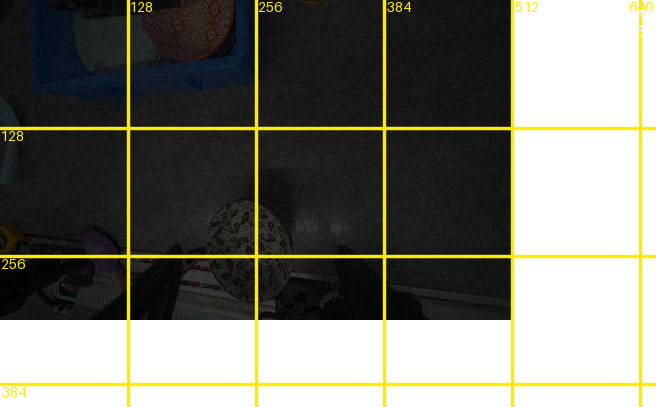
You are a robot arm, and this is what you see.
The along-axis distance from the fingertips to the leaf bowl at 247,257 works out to 113 mm.
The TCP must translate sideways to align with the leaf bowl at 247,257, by 16 mm left.
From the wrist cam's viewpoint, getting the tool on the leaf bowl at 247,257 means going down.
